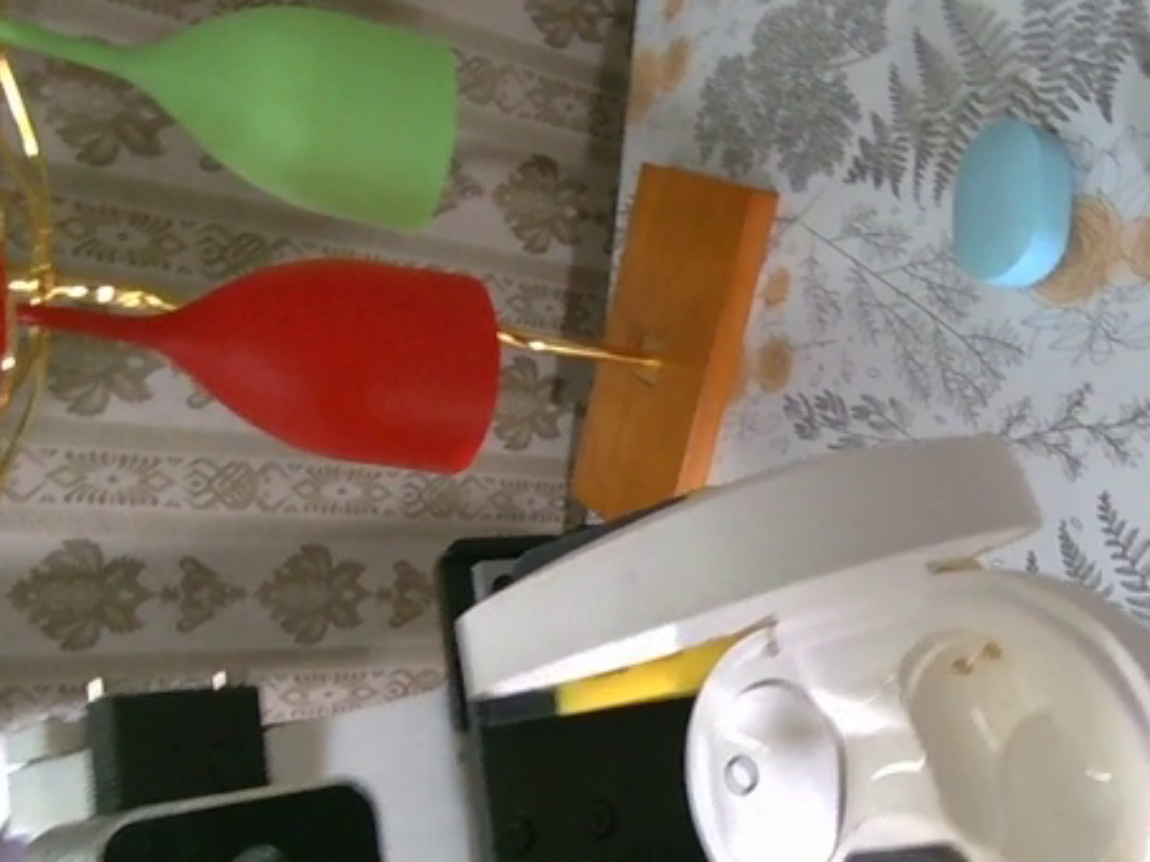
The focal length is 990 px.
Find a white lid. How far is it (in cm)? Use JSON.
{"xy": [728, 561], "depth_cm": 7.2}
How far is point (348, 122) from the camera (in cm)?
39.2
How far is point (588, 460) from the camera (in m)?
0.64
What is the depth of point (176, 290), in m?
0.59
